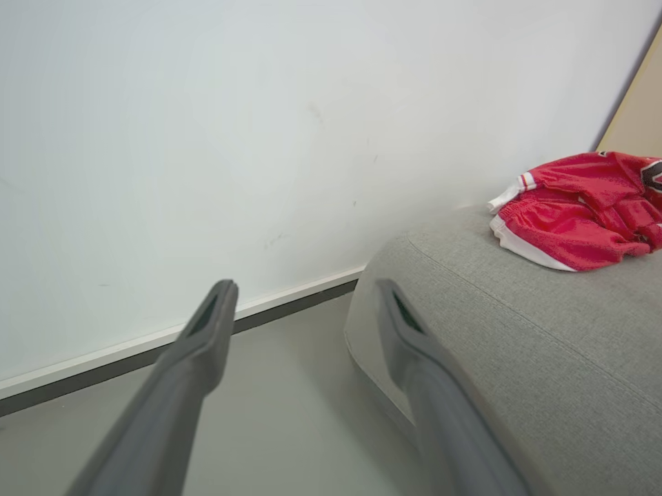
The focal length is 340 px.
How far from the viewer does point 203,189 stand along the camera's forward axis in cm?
49.9

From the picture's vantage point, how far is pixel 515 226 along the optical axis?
42.9 centimetres

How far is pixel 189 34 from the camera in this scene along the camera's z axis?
1.290 ft

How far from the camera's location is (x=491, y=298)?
39.5cm

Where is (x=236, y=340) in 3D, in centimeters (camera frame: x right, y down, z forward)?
(-19.8, 19.6, 68.4)

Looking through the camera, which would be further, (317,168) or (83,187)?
(317,168)

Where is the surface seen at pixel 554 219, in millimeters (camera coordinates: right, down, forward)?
(272, -35, 435)

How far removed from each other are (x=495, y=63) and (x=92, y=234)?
0.86 metres

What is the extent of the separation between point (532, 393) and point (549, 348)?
0.156 feet

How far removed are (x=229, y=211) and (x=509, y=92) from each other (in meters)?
0.75

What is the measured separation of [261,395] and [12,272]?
0.42 metres

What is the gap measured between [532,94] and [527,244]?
711 mm

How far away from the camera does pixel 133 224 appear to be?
457 mm

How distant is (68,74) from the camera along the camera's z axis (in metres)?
0.34

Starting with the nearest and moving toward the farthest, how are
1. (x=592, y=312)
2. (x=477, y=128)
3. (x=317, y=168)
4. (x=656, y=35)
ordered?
(x=592, y=312), (x=317, y=168), (x=477, y=128), (x=656, y=35)

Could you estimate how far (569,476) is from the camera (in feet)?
1.05

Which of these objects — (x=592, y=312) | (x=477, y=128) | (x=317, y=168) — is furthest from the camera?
(x=477, y=128)

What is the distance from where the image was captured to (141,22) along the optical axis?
14.07 inches

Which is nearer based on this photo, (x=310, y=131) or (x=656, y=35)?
(x=310, y=131)

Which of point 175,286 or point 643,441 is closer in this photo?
point 643,441

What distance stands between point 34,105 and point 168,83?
14.8 cm

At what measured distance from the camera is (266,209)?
591mm

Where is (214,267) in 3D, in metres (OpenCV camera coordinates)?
(-0.209, 0.035, 0.583)
